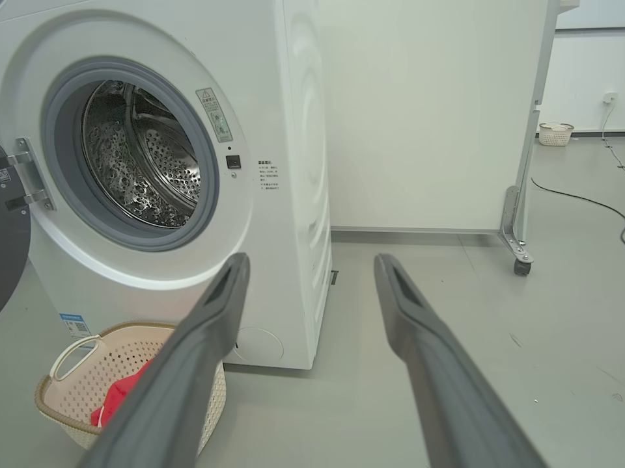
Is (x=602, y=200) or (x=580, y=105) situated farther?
(x=580, y=105)

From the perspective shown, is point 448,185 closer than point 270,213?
No

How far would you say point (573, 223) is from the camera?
1.310m

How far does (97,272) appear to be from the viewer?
0.621 metres

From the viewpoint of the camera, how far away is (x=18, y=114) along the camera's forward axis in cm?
52.8

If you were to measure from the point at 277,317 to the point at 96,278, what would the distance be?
38.2 centimetres

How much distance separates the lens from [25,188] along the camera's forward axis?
551 millimetres

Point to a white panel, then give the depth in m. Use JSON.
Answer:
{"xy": [430, 110], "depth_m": 1.003}

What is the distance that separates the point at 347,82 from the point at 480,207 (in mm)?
589

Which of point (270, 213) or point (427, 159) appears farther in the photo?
point (427, 159)

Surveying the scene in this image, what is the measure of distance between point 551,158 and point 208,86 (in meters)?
2.591

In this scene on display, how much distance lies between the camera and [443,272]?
1032mm

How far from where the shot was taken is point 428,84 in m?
0.976

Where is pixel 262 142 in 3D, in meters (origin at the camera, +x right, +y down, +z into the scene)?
(-0.074, -0.132, 0.473)

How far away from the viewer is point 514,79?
93.5 centimetres

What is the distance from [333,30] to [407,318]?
106.4 centimetres

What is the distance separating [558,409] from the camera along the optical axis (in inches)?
22.45

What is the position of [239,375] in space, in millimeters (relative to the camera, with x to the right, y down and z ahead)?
(-166, 318, 691)
